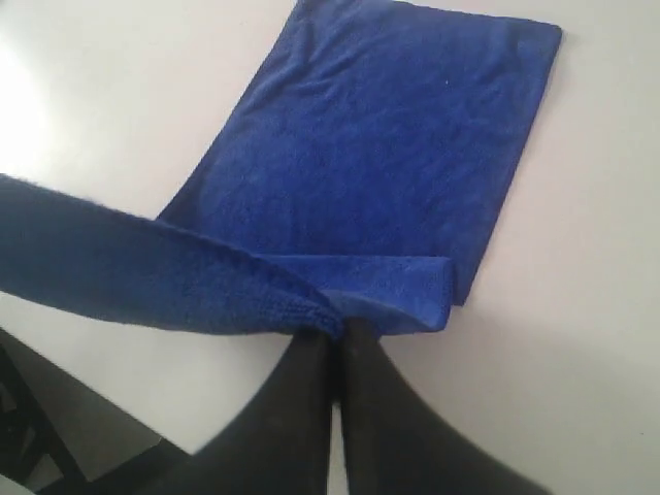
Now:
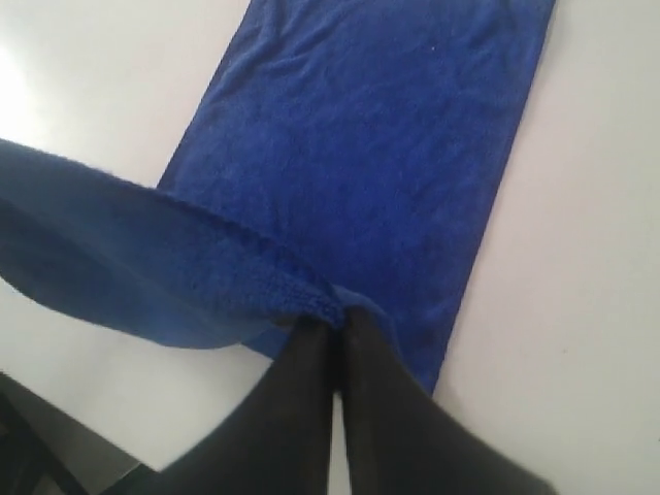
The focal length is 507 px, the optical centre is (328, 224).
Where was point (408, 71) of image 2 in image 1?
[424, 100]
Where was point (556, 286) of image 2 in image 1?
[550, 295]
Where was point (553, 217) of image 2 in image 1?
[549, 235]
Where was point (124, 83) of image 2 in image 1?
[159, 92]
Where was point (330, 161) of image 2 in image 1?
[349, 173]
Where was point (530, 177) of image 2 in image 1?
[529, 199]
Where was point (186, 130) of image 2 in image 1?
[215, 138]
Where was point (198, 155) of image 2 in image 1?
[226, 161]
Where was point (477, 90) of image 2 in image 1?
[485, 120]
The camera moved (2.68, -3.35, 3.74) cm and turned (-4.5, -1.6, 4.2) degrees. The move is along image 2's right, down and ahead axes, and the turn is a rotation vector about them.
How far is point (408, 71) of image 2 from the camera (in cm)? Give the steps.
Same point in image 1: (424, 100)
Lens distortion: small
With the camera's turn undone = (424, 100) rotated by (4.5, 1.6, -4.2) degrees = (430, 49)
Parallax in x = 430 - 408 = 22 px
Pixels from centre = 430 - 328 = 102 px
Depth = (focal length * move right - pixels from centre * move ahead) / parallax = (507 * 2.68 - 102 * 3.74) / 22 = (1358.76 - 381.48) / 22 = 977.28 / 22 = 44.4 cm
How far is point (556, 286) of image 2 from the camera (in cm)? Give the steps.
Same point in image 1: (550, 295)
Lens distortion: small
With the camera's turn undone = (550, 295) rotated by (4.5, 1.6, -4.2) degrees = (569, 238)
Parallax in y = 238 - 286 = -48 px
Pixels from centre = 238 - 224 = 14 px
Depth = (focal length * move down - pixels from centre * move ahead) / parallax = (507 * (-3.35) - 14 * 3.74) / (-48) = (-1698.45 - 52.36) / (-48) = -1750.81 / (-48) = 36.5 cm
